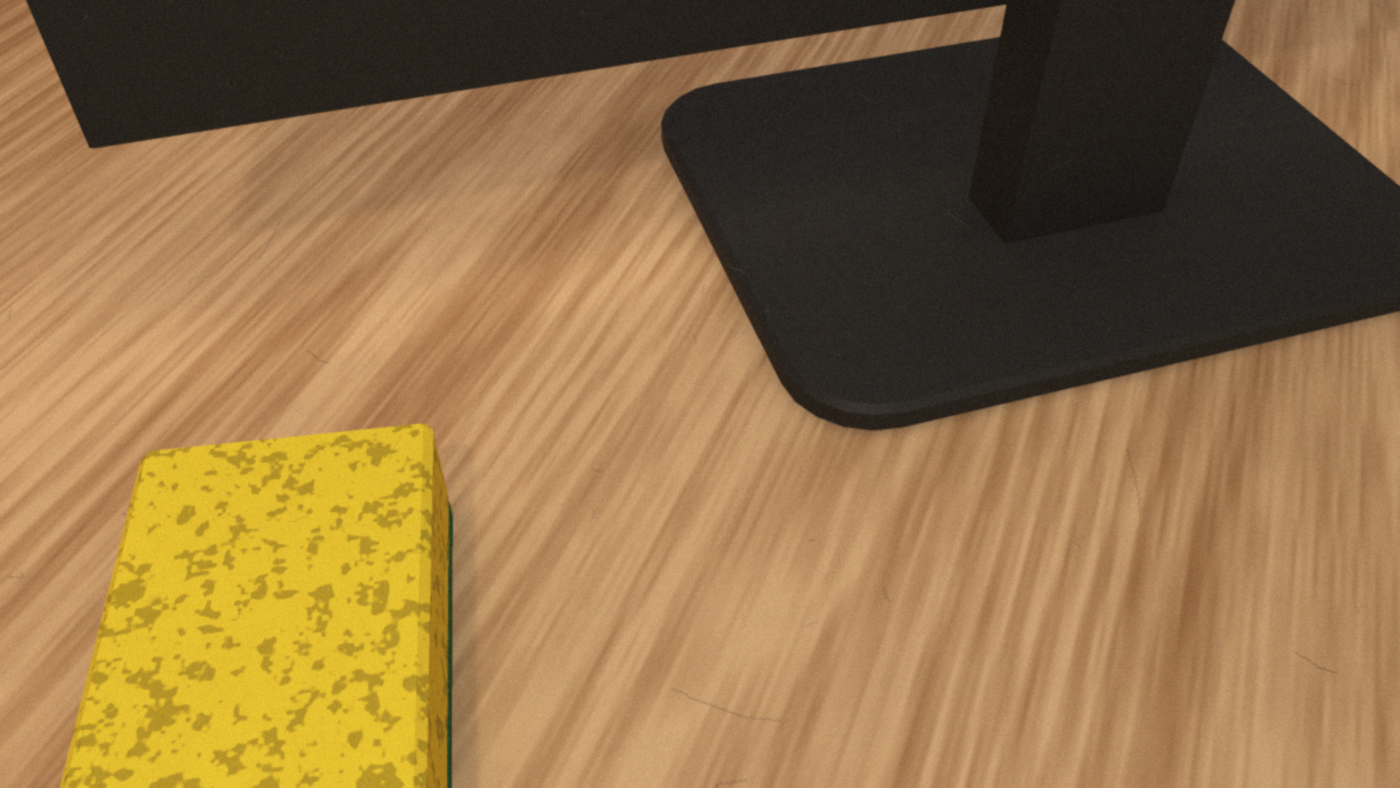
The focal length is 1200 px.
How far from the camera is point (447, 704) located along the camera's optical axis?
26.0 centimetres

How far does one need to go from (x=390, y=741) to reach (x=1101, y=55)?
0.250m

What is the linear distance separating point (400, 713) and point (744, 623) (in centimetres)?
8.7

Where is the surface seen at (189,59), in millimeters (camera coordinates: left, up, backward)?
(119, 78, -278)

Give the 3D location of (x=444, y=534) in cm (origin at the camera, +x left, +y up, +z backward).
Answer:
(6.0, -3.3, -28.1)

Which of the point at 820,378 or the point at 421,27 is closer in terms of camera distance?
the point at 421,27

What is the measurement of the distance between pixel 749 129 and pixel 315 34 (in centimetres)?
16.5

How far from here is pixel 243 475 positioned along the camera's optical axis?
0.268 metres

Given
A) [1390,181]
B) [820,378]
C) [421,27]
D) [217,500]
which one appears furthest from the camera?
[1390,181]

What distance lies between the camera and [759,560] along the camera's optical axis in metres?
0.293

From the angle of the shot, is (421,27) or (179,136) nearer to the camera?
(421,27)

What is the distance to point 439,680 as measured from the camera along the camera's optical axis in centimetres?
24.9

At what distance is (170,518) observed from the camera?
0.850 ft

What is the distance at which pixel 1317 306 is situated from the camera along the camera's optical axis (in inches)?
13.55

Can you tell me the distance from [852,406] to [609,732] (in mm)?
109

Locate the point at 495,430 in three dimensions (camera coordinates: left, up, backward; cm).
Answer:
(5.5, -1.0, -32.4)

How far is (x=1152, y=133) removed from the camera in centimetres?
35.0

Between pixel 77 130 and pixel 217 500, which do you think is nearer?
pixel 217 500

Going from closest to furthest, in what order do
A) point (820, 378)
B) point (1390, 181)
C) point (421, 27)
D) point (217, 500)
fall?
point (217, 500) < point (421, 27) < point (820, 378) < point (1390, 181)

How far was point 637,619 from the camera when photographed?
0.923ft

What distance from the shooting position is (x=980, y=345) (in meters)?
0.333

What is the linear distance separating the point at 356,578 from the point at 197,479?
0.049 meters

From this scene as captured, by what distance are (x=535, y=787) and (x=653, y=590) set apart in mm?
55
